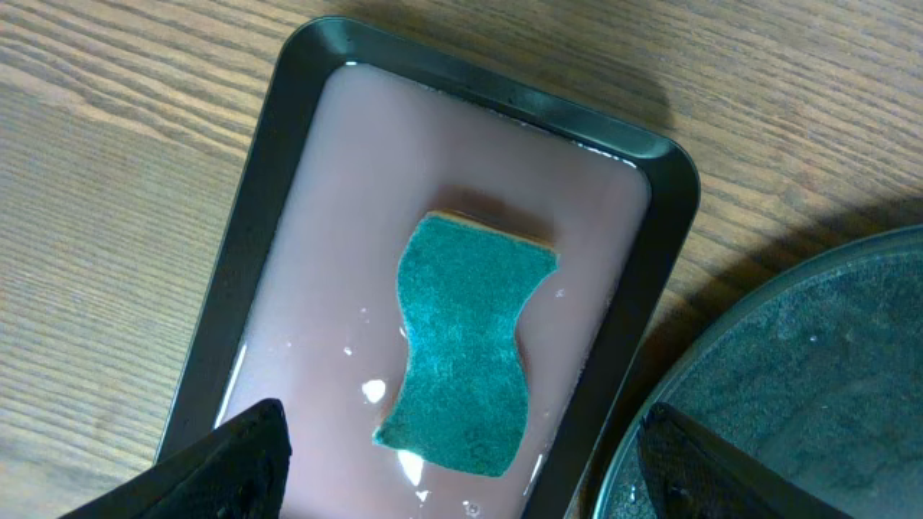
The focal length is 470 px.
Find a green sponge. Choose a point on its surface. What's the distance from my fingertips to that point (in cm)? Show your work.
Where the fingertips would meet: at (460, 426), depth ≈ 9.5 cm
Green sponge: at (472, 268), depth ≈ 21.1 cm
Forward = object depth - fingertip depth = 21.1 - 9.5 = 11.6 cm
Right of the fingertips ≈ 0.4 cm
Down from the fingertips ≈ -3.0 cm
Distance = √(forward² + right² + down²) = √(11.6² + 0.4² + (-3.0)²) = 12.0 cm
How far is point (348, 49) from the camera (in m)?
0.219
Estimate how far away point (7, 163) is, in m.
0.239
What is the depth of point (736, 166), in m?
0.234
